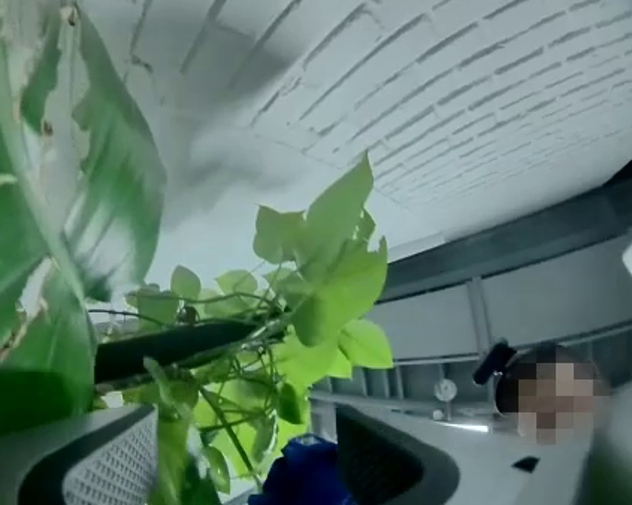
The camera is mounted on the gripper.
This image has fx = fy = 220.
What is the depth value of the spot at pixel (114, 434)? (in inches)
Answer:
About 1.7 inches from the camera.
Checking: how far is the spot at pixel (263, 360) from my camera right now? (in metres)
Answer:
0.490 metres, roughly.
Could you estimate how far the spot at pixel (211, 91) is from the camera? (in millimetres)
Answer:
Looks like 267 millimetres.
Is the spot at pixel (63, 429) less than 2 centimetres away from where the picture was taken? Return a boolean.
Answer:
False
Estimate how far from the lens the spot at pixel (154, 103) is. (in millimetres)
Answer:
Estimated at 238 millimetres.
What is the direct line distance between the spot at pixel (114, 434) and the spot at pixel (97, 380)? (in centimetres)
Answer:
~29.5 centimetres
